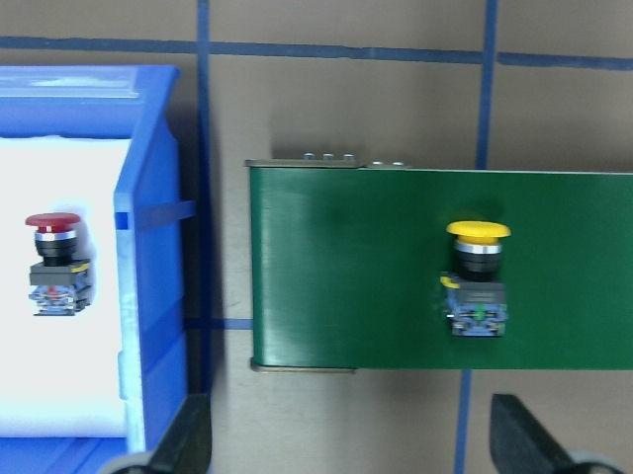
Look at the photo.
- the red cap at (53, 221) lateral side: left
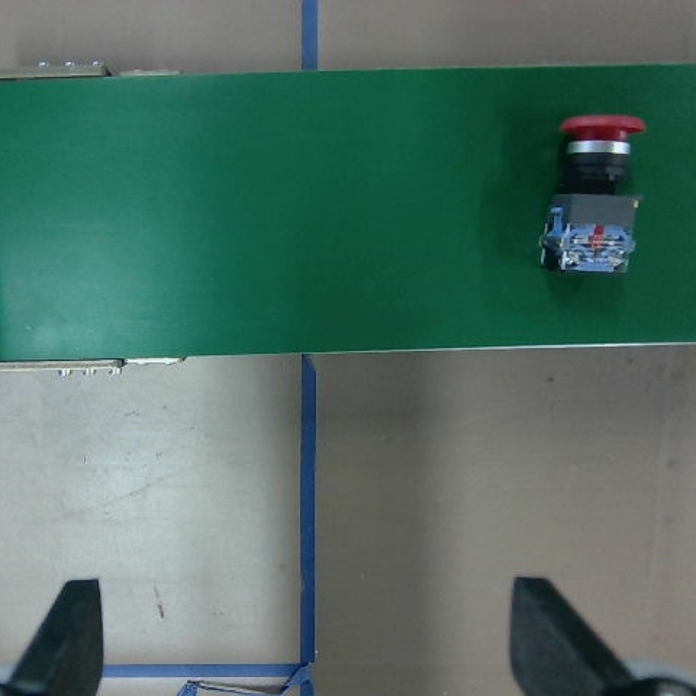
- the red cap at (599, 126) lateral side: right
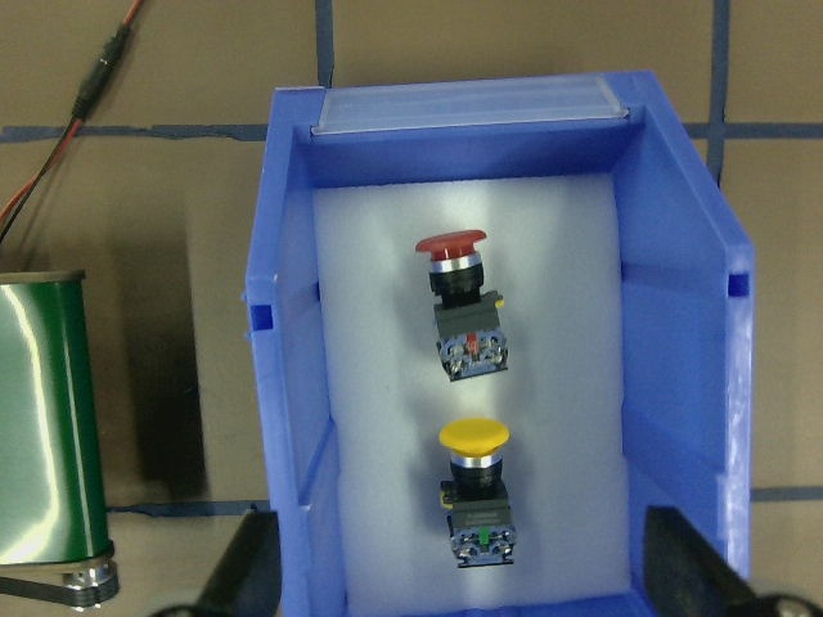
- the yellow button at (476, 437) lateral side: right
